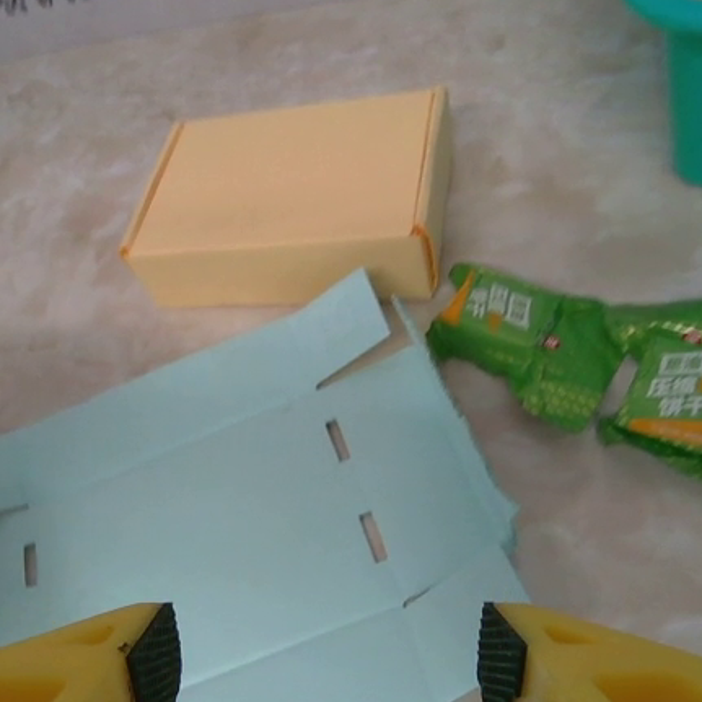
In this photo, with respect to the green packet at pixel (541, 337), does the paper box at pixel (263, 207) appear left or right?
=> left
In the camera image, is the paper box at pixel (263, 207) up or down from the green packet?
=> up
